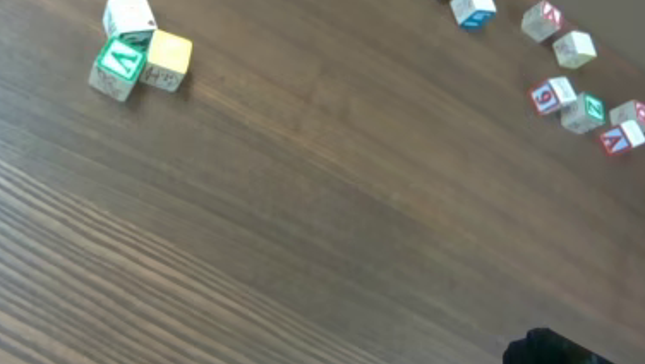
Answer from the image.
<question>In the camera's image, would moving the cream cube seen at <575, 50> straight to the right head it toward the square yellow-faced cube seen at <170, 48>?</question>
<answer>no</answer>
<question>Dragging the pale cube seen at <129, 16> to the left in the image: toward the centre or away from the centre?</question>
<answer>away from the centre</answer>
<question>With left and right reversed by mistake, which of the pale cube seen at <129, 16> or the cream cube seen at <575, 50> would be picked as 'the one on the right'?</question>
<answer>the pale cube</answer>
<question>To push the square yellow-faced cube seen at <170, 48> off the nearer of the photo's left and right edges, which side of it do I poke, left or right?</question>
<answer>right</answer>
